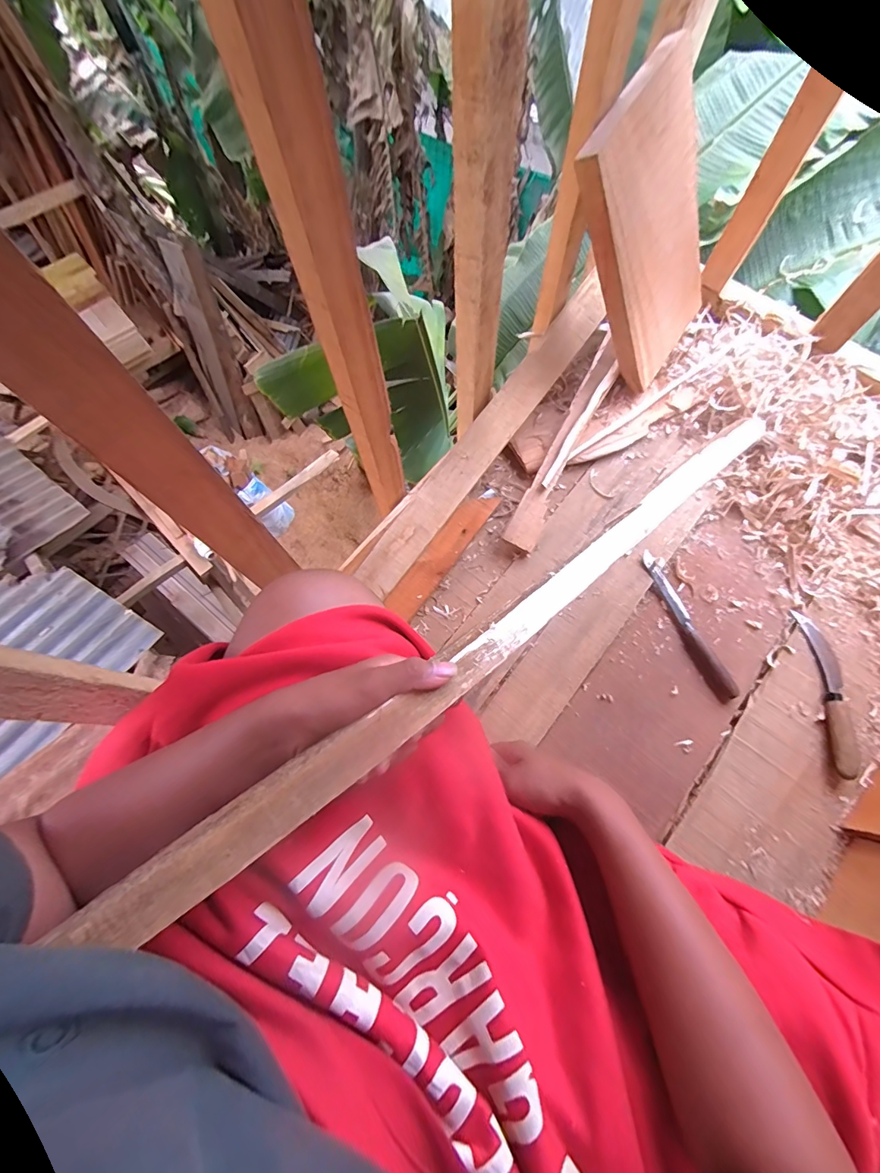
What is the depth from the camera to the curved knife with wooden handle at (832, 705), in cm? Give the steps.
Edge pixels: (808, 617), (854, 780)
Real span parallel to the image plane ≈ 21.7 cm
Apparent span = √((854 − 808)² + (780 − 617)²) = 169 px
Focal length ≈ 440 px
Distance from the camera = focal length × real span / apparent span = 440 × 21.7 / 169 = 56.5 cm
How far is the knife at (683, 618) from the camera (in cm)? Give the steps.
Edge pixels: (640, 556), (732, 701)
Real span parallel to the image plane ≈ 23.8 cm
Apparent span = √((732 − 640)² + (701 − 556)²) = 172 px
Distance from the camera = focal length × real span / apparent span = 440 × 23.8 / 172 = 60.9 cm
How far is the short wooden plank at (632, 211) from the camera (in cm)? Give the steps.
Edge pixels: (639, 68), (648, 388)
Real span parallel to the image plane ≈ 43.6 cm
Apparent span = √((648 − 639)² + (388 − 68)²) = 320 px
Distance from the camera = focal length × real span / apparent span = 440 × 43.6 / 320 = 60.0 cm
